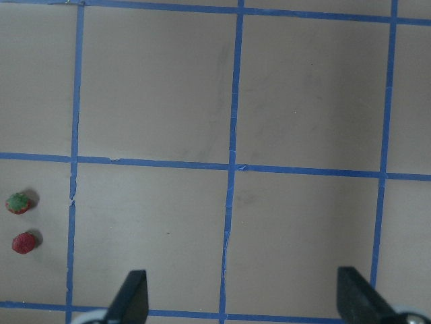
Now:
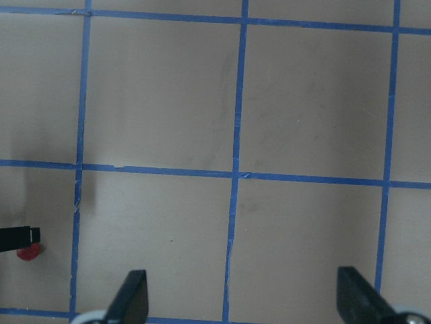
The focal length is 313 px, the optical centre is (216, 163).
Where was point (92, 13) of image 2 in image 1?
[86, 3]
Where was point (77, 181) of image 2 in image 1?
[72, 173]
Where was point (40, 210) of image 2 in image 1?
[35, 203]
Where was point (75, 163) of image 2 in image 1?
[70, 155]
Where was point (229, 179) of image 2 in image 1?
[226, 172]
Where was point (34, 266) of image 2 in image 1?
[29, 259]
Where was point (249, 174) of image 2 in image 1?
[246, 166]
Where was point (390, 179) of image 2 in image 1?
[387, 171]
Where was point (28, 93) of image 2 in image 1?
[21, 85]
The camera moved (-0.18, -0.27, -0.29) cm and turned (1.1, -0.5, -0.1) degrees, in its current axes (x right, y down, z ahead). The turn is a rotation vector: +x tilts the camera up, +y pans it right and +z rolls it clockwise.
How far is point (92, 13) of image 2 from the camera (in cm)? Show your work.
Match in image 1: (86, 3)
Lens distortion: small
With the camera's turn undone = (86, 3) rotated by (-1.1, 0.5, 0.1) degrees = (91, 11)
Shift in y = 11 − 13 = -2 px, too small to triangulate
Depth by eye ≈ 48.4 cm
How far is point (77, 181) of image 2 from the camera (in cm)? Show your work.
Match in image 1: (72, 173)
Lens distortion: small
With the camera's turn undone = (72, 173) rotated by (-1.1, 0.5, 0.1) degrees = (75, 179)
Shift in x = 75 − 77 = -2 px, too small to triangulate
Depth by eye ≈ 49.1 cm
